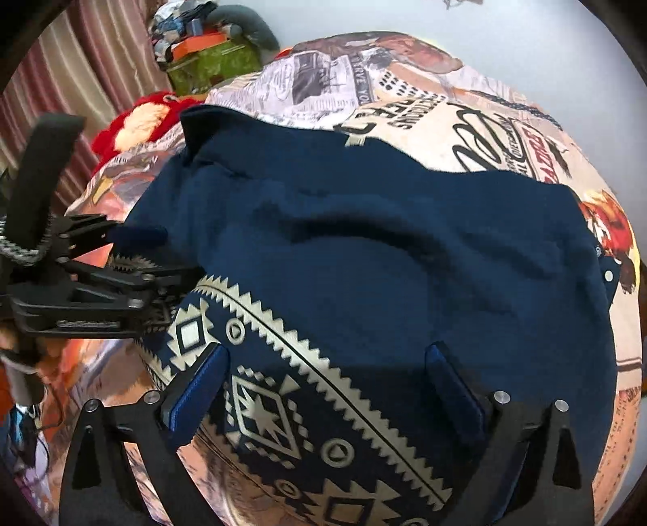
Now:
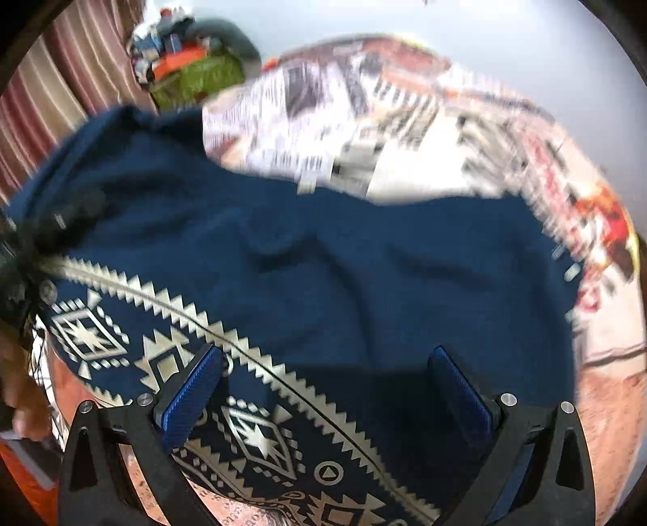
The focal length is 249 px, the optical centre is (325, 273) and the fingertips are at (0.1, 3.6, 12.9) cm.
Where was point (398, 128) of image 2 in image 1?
[395, 112]
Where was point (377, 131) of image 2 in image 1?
[372, 114]
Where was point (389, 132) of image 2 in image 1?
[384, 115]
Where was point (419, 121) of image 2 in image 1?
[418, 107]
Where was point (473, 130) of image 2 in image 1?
[471, 122]
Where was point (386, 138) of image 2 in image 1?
[379, 120]
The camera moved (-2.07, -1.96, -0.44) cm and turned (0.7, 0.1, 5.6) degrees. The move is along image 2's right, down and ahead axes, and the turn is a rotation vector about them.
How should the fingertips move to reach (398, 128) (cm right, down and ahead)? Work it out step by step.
Match in image 1: (395, 112)
Lens distortion: too large to triangulate
Estimated depth: about 21.9 cm
Right of the camera: about 7.6 cm
Down from the camera: about -15.1 cm
Offset = (right, down, depth) - fingertips = (7.6, -15.1, 21.9) - (0.1, 3.6, 12.9) = (7.5, -18.7, 9.0) cm
Between the fingers? no
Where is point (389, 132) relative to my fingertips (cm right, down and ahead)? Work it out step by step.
Match in image 1: (384, 115)
Lens distortion: too large to triangulate
Estimated depth: about 21.5 cm
Right of the camera: about 6.4 cm
Down from the camera: about -14.2 cm
Offset = (right, down, depth) - fingertips = (6.4, -14.2, 21.5) - (0.1, 3.6, 12.9) = (6.3, -17.8, 8.6) cm
Between the fingers? no
